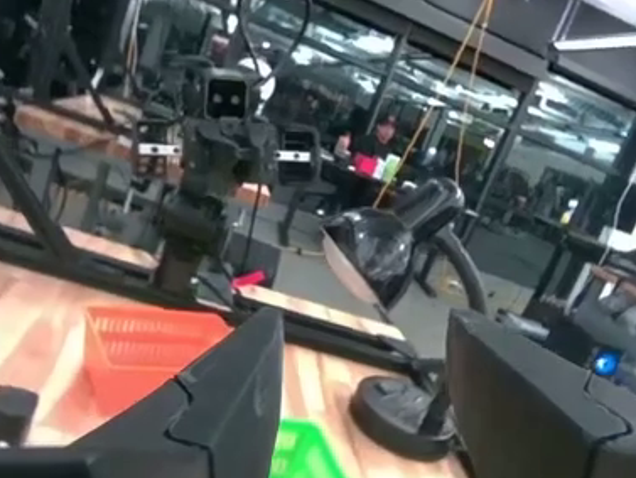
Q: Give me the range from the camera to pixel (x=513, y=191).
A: 4.624 meters
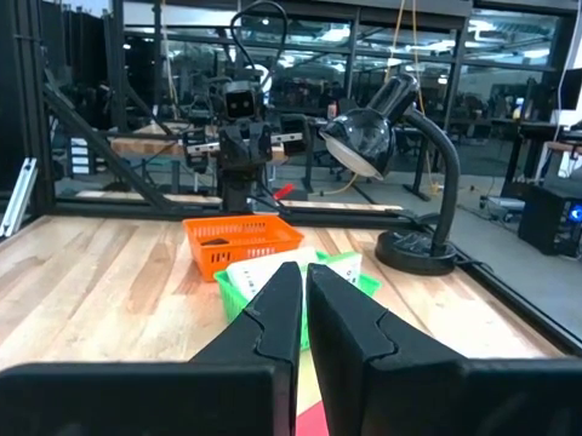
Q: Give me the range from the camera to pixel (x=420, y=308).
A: 0.512 meters
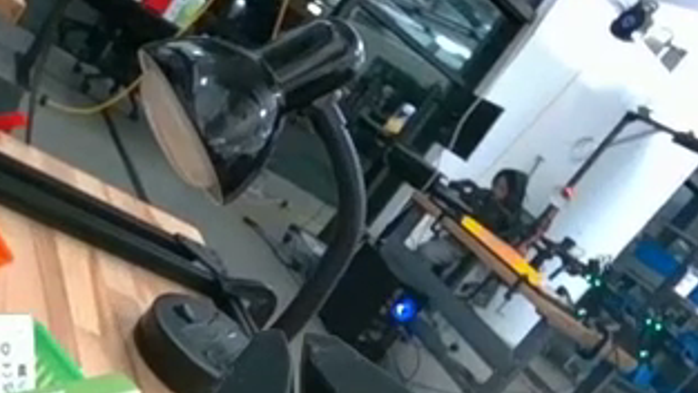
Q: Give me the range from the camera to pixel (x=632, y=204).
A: 4.017 meters
